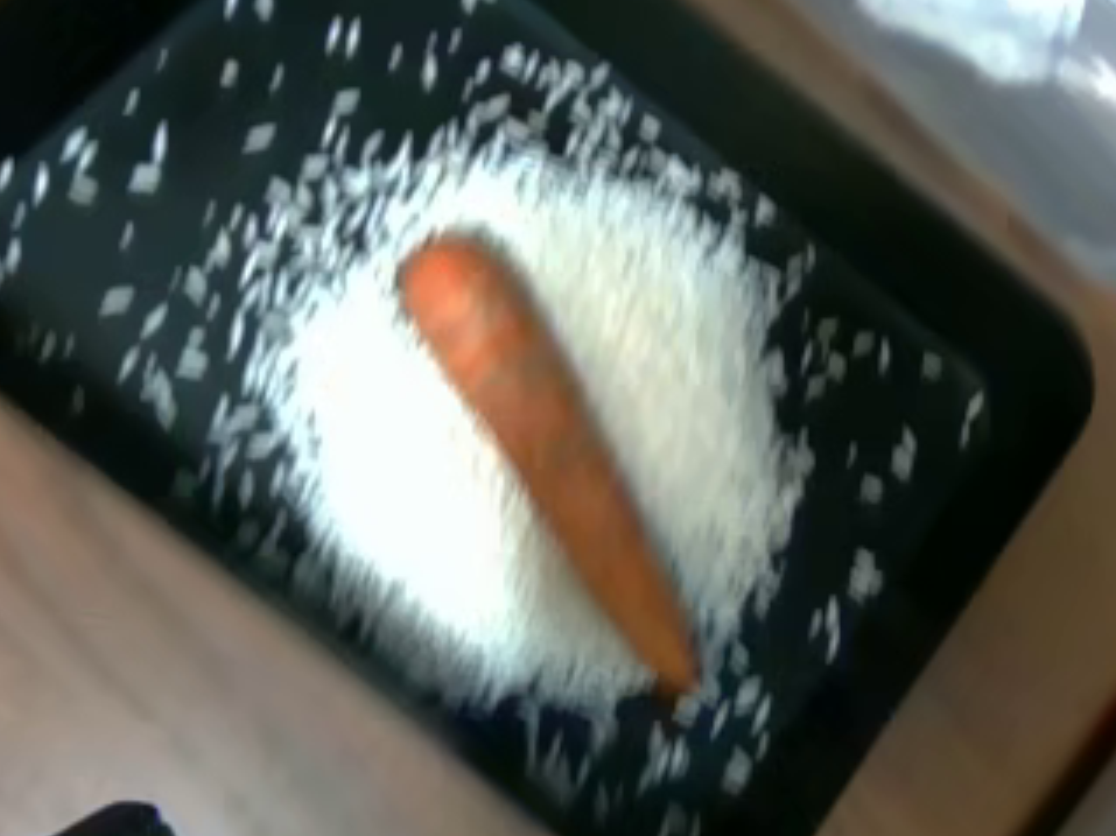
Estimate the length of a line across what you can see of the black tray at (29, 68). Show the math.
Actual size ≈ 18.7 cm
Edge pixels: (246, 578), (693, 17)
Apparent size = √((693 − 246)² + (578 − 17)²) = 717 px
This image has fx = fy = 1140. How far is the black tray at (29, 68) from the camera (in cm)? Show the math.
Distance from the camera = focal length × actual size ÷ apparent size = 1140 × 18.7 ÷ 717 = 29.7 cm
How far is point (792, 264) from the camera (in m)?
0.331
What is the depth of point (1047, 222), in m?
0.343
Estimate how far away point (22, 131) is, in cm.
28.9
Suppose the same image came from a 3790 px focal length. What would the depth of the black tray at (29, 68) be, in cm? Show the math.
Distance from the camera = focal length × actual size ÷ apparent size = 3790 × 18.7 ÷ 717 = 98.8 cm
